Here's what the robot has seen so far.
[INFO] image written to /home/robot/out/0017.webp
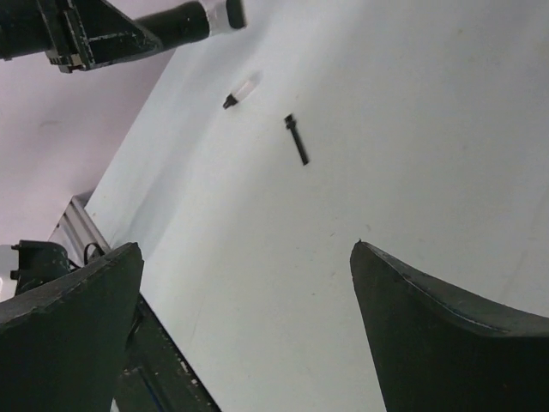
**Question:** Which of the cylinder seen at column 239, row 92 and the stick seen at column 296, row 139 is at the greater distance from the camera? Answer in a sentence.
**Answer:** Looking at the cylinder seen at column 239, row 92 and the stick seen at column 296, row 139, the one further back is the cylinder.

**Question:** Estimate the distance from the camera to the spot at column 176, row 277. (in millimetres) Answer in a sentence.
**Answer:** The spot at column 176, row 277 lies at roughly 491 millimeters from the camera.

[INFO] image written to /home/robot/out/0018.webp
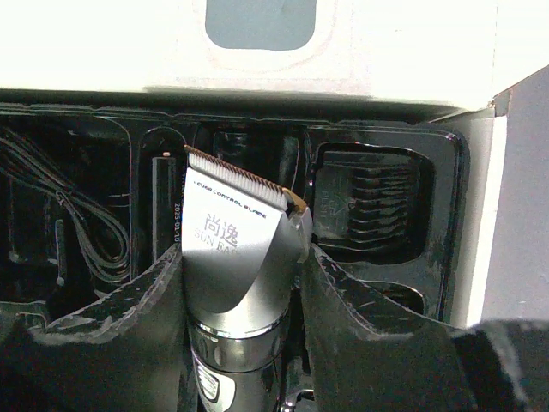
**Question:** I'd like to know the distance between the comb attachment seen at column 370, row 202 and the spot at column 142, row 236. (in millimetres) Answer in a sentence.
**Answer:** The direct distance between the comb attachment seen at column 370, row 202 and the spot at column 142, row 236 works out to 106 millimeters.

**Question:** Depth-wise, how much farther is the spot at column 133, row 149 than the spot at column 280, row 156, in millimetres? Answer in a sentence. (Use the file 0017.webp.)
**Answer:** Relative to the spot at column 280, row 156, the spot at column 133, row 149 is further back by 227 millimeters.

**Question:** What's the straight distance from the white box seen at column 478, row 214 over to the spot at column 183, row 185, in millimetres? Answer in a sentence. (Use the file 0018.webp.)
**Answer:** Measured point to point, the white box seen at column 478, row 214 and the spot at column 183, row 185 are 125 millimeters apart.

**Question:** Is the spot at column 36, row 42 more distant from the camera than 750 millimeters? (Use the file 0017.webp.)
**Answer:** no

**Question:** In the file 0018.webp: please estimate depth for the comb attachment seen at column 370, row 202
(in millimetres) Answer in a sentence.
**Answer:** Along the camera's viewing axis, the comb attachment seen at column 370, row 202 is 165 millimeters out.

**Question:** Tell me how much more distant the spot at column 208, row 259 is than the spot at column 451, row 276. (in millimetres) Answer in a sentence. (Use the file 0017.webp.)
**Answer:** Measured from the camera, the spot at column 208, row 259 sits behind the spot at column 451, row 276 by 165 millimeters.

